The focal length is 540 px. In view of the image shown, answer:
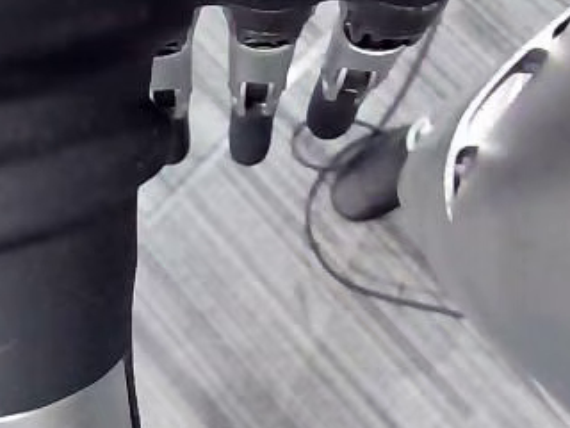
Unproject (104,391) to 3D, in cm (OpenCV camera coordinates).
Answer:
(-2.2, 2.2, 6.2)

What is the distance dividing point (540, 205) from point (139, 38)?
0.133 m

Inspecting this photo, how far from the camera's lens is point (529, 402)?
0.593 metres

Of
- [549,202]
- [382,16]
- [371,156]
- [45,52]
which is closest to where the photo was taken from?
[45,52]

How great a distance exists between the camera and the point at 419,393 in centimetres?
60.6

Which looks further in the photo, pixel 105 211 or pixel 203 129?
pixel 203 129

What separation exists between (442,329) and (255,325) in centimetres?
19.8

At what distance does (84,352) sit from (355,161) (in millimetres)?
574

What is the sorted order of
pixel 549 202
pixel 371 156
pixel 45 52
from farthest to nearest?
pixel 371 156, pixel 549 202, pixel 45 52

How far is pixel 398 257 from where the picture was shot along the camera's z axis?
61.8 centimetres

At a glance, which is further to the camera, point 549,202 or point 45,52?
point 549,202

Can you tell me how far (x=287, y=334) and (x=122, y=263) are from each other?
0.578m

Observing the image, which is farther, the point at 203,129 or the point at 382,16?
the point at 203,129

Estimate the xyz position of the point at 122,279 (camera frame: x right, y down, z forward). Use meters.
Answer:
(-0.020, 0.008, 0.065)

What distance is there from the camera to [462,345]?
60.4 centimetres

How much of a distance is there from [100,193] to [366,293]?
22.87 inches

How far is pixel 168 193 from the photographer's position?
65.6 cm

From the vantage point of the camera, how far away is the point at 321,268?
0.627m

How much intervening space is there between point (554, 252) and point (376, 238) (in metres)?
0.470

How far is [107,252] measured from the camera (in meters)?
0.061

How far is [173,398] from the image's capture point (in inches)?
25.07

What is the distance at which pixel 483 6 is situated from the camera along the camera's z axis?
628 millimetres

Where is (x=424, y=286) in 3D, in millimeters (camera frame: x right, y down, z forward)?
(144, 79, 613)
